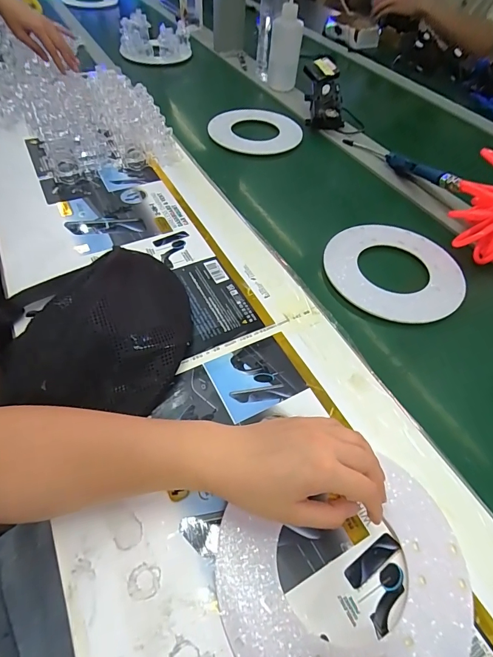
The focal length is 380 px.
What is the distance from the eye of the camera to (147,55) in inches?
41.00

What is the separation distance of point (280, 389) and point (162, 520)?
0.544ft

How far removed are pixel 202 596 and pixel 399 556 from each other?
162 mm

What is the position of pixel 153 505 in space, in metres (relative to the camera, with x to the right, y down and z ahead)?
(-0.079, 0.151, 0.328)

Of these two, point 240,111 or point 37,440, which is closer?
point 37,440

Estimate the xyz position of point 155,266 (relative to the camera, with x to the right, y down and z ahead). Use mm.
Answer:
(-116, -80, 477)

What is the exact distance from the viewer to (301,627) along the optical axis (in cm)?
28.2

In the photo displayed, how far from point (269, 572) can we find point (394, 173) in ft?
2.339

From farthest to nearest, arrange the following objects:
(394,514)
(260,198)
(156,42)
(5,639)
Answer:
(156,42) → (260,198) → (5,639) → (394,514)

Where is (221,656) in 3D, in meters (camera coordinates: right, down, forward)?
(-0.017, 0.228, 0.271)

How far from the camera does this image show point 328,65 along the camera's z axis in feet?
2.688

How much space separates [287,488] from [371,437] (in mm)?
139

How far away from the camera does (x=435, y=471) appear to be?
1.163 feet

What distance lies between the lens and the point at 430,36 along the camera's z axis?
45.23 inches

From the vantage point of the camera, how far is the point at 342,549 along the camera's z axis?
0.318 m

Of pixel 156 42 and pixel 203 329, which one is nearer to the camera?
pixel 203 329

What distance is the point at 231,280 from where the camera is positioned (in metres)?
0.501

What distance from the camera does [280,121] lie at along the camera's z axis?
2.632 ft

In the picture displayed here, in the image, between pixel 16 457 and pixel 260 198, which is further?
pixel 260 198

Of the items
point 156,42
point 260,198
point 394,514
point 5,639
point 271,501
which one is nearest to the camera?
point 271,501

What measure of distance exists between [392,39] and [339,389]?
4.566 feet

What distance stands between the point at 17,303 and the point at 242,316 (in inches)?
10.42

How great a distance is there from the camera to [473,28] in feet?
3.875
